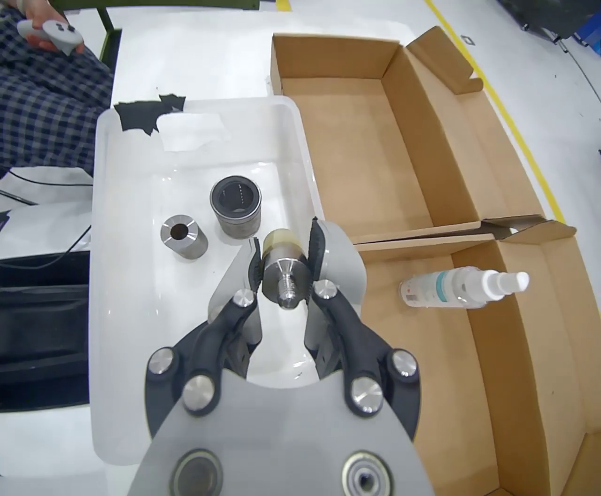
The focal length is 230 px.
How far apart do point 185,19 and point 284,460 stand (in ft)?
2.005

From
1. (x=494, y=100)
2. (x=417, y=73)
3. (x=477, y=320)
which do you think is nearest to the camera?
(x=477, y=320)

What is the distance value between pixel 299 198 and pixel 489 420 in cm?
37.2

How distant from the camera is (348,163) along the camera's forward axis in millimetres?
338

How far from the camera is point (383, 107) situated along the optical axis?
381 millimetres

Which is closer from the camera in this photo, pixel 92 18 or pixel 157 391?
pixel 157 391

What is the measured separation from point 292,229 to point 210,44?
0.374 metres

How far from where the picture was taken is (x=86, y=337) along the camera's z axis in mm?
493

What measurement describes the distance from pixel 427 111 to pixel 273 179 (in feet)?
0.814

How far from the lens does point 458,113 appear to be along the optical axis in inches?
15.51

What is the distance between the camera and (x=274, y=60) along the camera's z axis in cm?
30.8

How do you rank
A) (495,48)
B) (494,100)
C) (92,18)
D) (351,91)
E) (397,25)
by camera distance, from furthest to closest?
(495,48) → (494,100) → (92,18) → (397,25) → (351,91)

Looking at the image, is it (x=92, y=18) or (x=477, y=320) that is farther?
(x=92, y=18)

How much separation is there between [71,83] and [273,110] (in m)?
0.511

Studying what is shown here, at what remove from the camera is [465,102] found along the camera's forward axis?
0.440 meters

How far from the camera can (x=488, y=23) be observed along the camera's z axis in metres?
1.944

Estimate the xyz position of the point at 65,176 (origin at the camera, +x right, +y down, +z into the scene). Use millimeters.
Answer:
(-587, -164, 550)

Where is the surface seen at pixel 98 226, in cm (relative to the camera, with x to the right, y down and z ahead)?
(-15.5, -1.0, 17.5)

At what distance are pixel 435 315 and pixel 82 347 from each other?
712 mm

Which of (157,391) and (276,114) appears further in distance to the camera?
(276,114)

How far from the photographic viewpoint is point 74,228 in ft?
1.570

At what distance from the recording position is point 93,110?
0.433 metres

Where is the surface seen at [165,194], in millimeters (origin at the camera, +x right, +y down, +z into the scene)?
(-166, -59, 293)
